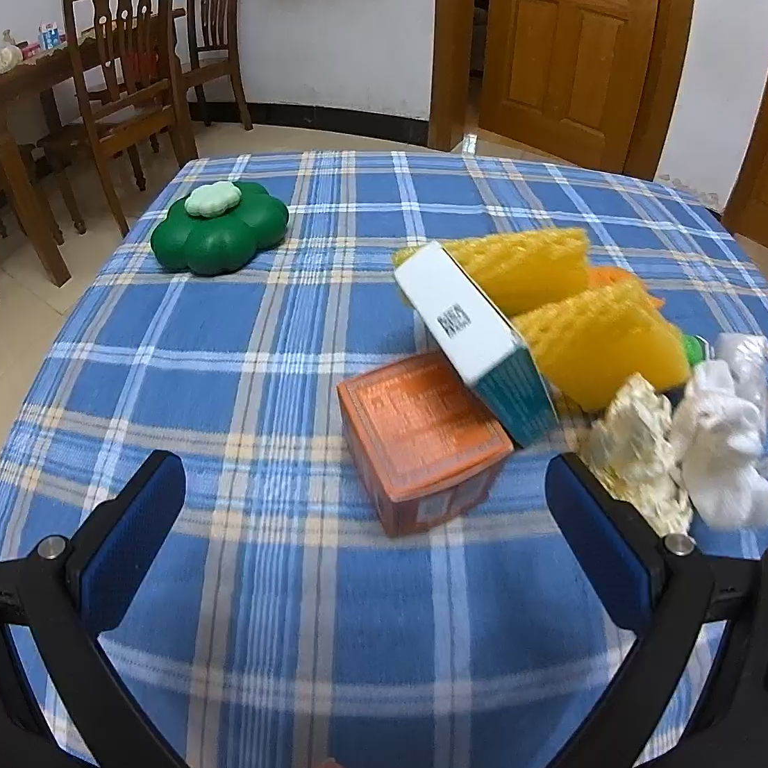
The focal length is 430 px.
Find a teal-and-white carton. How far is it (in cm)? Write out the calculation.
Pixel: (490, 356)
Opposite edges: (452, 365), (508, 321)
Span in pixels = √((508 − 452)² + (365 − 321)²) = 71 px
True span ≈ 1.9 cm
Distance from the camera = focal length × true span ÷ span in pixels = 430 × 1.9 ÷ 71 = 11.5 cm
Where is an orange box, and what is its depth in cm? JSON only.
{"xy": [428, 450], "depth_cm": 12.7}
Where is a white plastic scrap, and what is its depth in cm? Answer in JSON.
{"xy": [629, 453], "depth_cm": 12.5}
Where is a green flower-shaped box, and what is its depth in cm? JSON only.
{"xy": [208, 246], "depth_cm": 24.2}
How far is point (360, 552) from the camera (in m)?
0.143
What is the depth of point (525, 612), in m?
0.122
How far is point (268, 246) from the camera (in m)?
0.270
